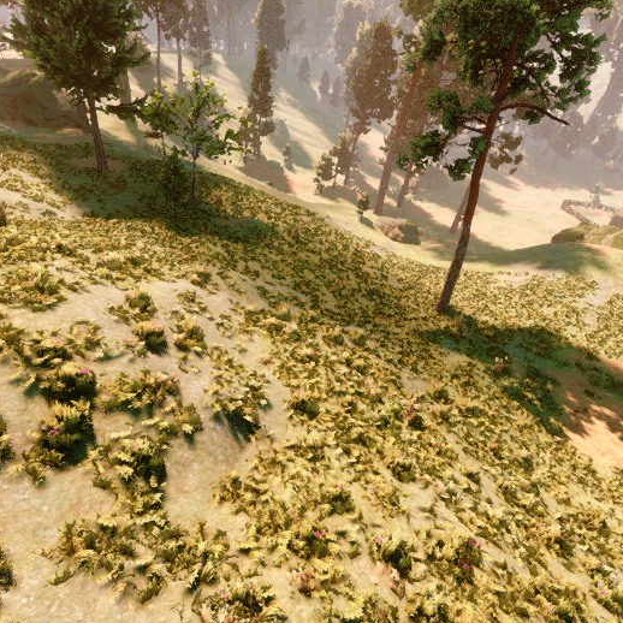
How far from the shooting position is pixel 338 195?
65656 millimetres

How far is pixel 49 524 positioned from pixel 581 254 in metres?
43.6

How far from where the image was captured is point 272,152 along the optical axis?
249 feet

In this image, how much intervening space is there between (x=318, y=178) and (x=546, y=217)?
46028mm

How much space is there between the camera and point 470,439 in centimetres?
1163

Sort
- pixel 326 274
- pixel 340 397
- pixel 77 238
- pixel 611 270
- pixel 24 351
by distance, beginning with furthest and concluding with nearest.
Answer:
1. pixel 611 270
2. pixel 326 274
3. pixel 77 238
4. pixel 340 397
5. pixel 24 351

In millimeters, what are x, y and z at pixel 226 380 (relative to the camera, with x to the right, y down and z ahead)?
(-1912, 1566, 8548)

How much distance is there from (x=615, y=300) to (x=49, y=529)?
3790 cm

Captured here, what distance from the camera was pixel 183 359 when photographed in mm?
8631

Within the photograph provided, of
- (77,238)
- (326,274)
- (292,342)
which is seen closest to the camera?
(292,342)

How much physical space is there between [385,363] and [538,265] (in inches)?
1180

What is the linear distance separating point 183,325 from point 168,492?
4669 millimetres

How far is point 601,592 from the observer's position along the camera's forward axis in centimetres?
743

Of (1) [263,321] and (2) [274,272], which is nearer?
(1) [263,321]

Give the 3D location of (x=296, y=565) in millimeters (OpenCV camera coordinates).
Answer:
(-216, 3582, 5250)

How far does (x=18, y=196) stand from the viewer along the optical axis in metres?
16.6

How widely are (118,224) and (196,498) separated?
15746 mm

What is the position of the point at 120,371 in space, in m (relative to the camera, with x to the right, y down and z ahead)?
(-3.43, 1.08, 6.81)

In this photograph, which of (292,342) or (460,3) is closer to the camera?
(292,342)

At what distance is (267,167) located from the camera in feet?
224

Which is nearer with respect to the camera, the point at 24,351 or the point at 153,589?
the point at 153,589

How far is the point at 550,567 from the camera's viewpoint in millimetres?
7972

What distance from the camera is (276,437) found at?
8.19 meters
